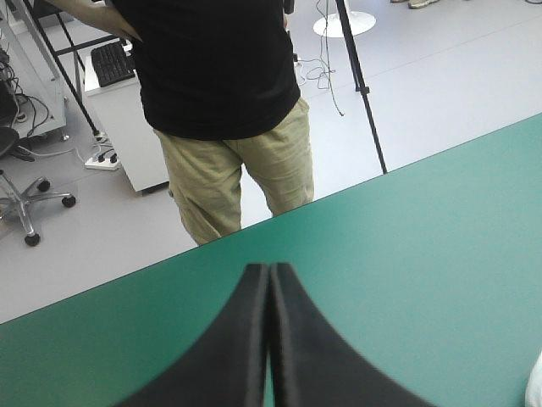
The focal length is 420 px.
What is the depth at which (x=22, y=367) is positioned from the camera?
0.58 metres

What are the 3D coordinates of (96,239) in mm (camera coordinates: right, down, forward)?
(-796, 265, 1966)

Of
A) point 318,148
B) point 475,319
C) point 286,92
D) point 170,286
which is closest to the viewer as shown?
point 475,319

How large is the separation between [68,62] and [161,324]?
2678 mm

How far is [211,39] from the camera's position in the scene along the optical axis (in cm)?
74.9

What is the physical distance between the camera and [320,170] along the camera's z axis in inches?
78.06

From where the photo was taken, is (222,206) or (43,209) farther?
(43,209)

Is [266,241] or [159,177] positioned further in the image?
[159,177]

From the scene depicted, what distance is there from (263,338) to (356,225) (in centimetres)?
60.5

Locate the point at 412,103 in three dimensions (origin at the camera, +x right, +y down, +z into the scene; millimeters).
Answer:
(780, -427, 2275)

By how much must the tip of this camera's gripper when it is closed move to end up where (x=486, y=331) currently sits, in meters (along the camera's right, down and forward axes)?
(0.261, 0.146, 0.387)

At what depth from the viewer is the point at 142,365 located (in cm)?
55.4

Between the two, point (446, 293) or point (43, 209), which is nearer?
point (446, 293)

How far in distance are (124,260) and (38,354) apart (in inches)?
50.12

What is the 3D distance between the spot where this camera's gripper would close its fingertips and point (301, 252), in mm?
539

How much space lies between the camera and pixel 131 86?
180.1 centimetres

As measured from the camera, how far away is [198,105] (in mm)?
855

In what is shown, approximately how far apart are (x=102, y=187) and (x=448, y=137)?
1794 millimetres

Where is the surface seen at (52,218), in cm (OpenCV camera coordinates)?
(-109.3, 18.1, 215.2)

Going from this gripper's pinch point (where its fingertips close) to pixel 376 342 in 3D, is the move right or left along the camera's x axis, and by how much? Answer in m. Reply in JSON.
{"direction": "right", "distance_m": 0.132}

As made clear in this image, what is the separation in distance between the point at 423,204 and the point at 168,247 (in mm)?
1372

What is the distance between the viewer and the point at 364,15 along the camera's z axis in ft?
10.84

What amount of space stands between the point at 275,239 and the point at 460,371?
0.31 metres

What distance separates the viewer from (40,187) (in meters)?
2.34

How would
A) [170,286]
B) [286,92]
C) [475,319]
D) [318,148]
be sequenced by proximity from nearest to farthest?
[475,319]
[170,286]
[286,92]
[318,148]

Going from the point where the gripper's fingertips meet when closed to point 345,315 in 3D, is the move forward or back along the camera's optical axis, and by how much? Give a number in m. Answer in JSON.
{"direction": "forward", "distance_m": 0.435}

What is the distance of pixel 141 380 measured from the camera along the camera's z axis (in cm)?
53.8
